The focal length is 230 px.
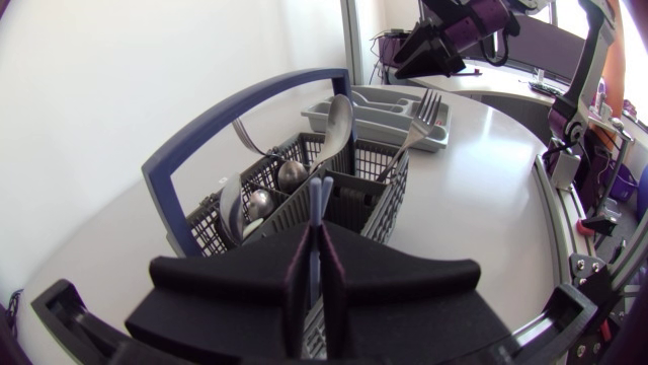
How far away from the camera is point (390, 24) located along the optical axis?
1.828m

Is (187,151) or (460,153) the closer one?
(187,151)

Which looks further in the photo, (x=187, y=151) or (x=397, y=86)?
(x=397, y=86)

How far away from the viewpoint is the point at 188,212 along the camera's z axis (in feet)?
1.244

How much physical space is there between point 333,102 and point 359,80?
854 millimetres

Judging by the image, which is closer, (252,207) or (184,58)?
(252,207)

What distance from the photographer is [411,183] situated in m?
0.372

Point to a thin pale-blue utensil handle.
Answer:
(316,200)

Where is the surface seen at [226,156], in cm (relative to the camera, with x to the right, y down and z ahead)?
(-22.2, -2.2, 55.0)

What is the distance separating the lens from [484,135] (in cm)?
47.9

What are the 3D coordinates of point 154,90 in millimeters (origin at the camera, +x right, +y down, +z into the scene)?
(-451, -210, 508)

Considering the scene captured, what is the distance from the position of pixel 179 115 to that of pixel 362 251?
2.308ft

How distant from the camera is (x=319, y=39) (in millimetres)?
1068

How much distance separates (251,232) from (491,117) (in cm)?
77.2

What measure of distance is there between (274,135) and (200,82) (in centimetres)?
30.9

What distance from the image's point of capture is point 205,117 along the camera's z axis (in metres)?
0.113

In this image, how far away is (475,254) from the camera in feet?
0.751

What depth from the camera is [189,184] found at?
46.2cm
